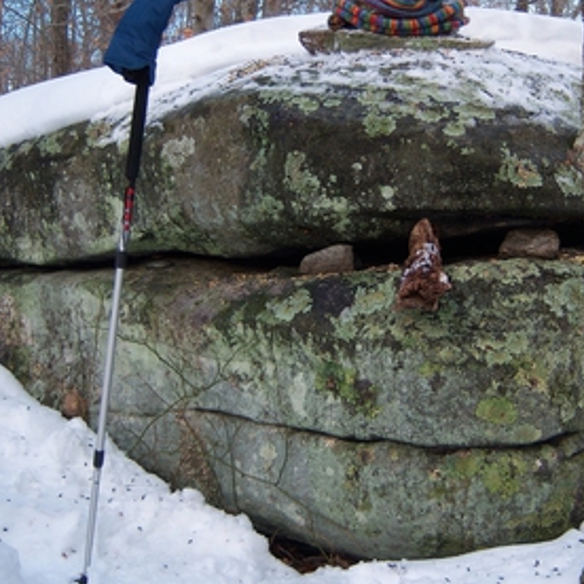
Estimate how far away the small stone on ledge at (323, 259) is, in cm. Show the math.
Endpoints: (299, 264), (354, 260)
Actual size ≈ 27.3 cm
Size in the image = sqrt((354 - 299)^2 + (264 - 260)^2) = 55 px
Focal length ≈ 770 px
Depth = focal length * actual size / size in the image = 770 * 27.3 / 55 = 382.2 cm
